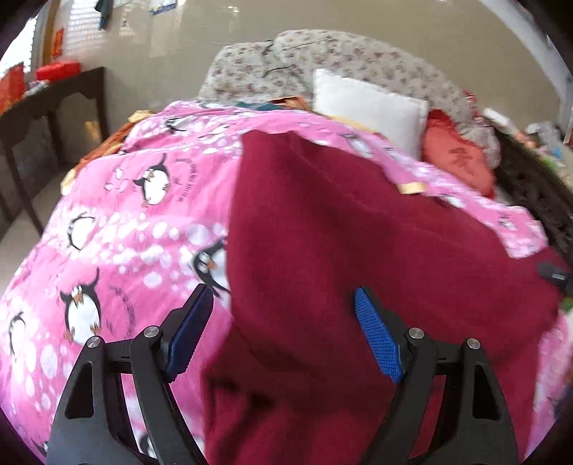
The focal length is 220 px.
(1) From where this photo was taken, how far away is point (223, 51) in cm?
Solution: 60.2
(2) How far from the camera would you say point (331, 98) is in cm?
Solution: 62.2
(3) Please identify which of point (182, 288) and point (251, 105) is nearest the camera.
Solution: point (182, 288)
(4) Report the point-to-point distance between point (251, 105) and point (331, 98). Answer in cm.
Solution: 27.7
(5) Estimate depth: point (273, 339). Answer in cm.
Solution: 10.9
(6) Distance, point (273, 339) to point (320, 248) in cm?
Solution: 5.9
